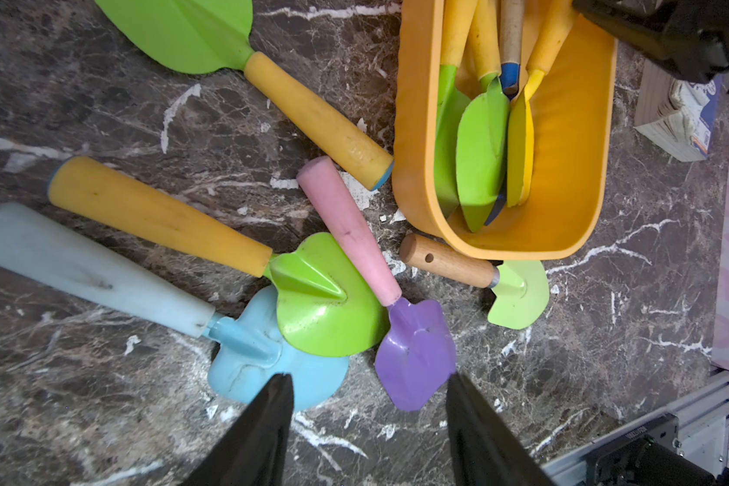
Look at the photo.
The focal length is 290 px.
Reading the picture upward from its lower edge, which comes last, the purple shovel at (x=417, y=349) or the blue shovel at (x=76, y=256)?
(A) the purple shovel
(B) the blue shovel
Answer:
(B) the blue shovel
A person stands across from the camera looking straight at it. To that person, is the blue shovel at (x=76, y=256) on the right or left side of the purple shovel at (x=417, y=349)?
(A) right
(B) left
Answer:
(A) right
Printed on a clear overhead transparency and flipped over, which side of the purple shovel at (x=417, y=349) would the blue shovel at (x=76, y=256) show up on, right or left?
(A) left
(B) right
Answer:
(B) right
